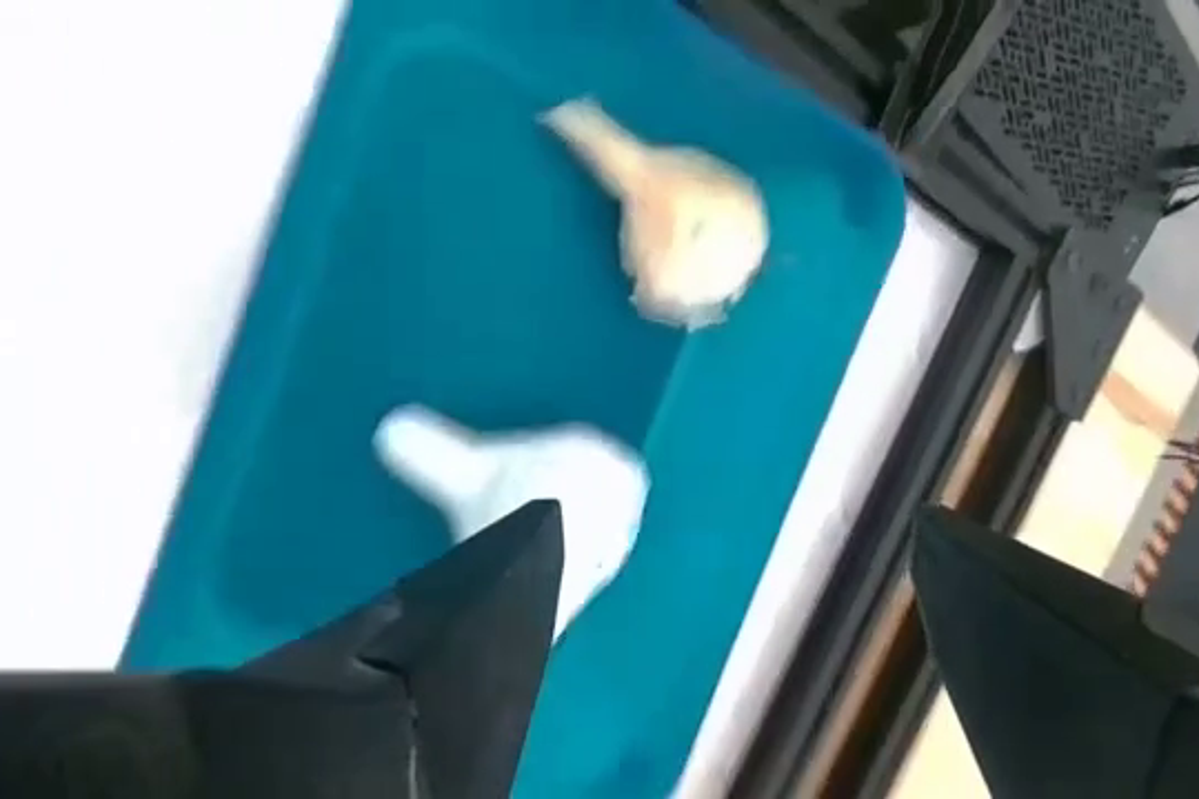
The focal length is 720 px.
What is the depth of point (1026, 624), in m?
0.076
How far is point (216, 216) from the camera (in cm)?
16.7
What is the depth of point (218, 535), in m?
0.183
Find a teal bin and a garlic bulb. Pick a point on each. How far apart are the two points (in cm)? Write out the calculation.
Teal bin: at (438, 300), depth ≈ 19.3 cm
Garlic bulb: at (696, 234), depth ≈ 17.8 cm
Difference across the image ≈ 7.0 cm
Depth difference = 19.3 - 17.8 = 1.5 cm
Straight-line distance = sqrt(difference across the image^2 + depth difference^2) = sqrt(7.0^2 + 1.5^2) = 7.2 cm
